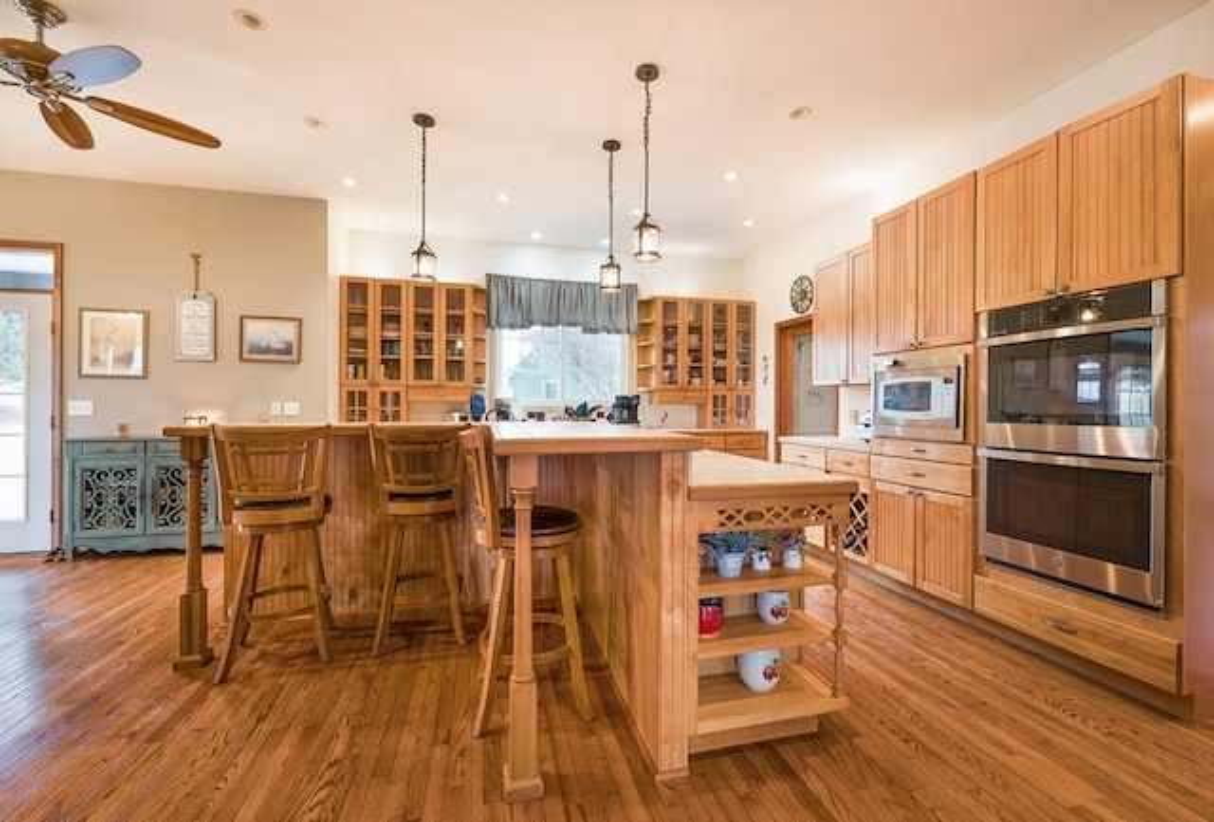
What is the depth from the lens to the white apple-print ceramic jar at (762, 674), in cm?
189.0
